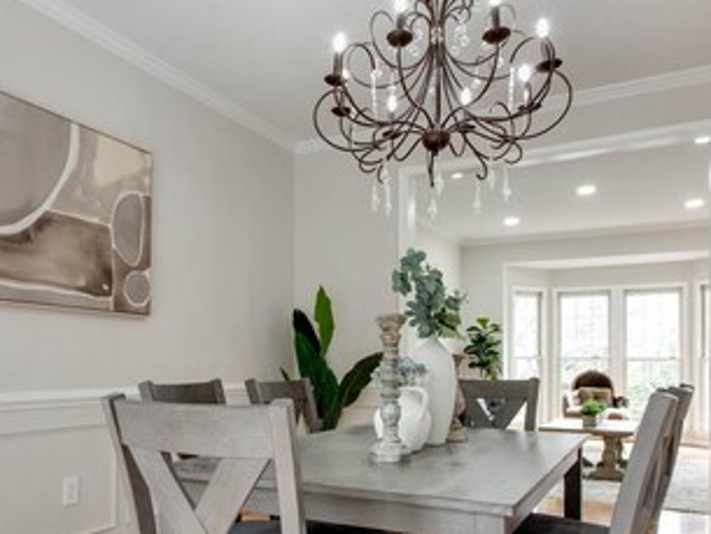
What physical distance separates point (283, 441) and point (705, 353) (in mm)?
8887

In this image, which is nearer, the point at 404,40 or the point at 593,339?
the point at 404,40

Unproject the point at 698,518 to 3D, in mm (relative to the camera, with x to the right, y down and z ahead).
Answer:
(2100, 1574, 4274)

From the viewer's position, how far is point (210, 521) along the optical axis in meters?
1.15

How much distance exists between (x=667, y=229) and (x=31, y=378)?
7.44 m

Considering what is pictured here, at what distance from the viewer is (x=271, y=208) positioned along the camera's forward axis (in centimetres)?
473

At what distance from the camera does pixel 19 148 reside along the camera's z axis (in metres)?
2.77

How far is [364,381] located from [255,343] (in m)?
0.78

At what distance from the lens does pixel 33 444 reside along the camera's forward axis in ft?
9.02

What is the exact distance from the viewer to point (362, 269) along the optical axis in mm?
4770

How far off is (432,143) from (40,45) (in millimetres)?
1810

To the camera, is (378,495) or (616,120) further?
(616,120)

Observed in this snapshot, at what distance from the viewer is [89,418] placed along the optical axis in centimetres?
304

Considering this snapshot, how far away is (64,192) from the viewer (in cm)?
297

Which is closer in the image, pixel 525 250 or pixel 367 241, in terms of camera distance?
pixel 367 241

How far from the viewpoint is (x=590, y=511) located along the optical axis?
14.3 feet

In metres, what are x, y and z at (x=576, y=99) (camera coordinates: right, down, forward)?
(1.27, -0.96, 4.32)

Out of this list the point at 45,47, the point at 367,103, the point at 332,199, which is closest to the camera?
the point at 45,47

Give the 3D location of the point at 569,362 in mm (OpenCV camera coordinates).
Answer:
(2905, 1360, 9601)

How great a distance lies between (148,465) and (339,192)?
3.84m

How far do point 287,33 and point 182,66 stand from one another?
0.68m

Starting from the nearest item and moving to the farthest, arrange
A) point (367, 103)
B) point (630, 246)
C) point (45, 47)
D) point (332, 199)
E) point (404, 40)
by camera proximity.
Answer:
point (404, 40)
point (45, 47)
point (367, 103)
point (332, 199)
point (630, 246)

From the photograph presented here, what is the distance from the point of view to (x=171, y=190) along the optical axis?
3748 mm
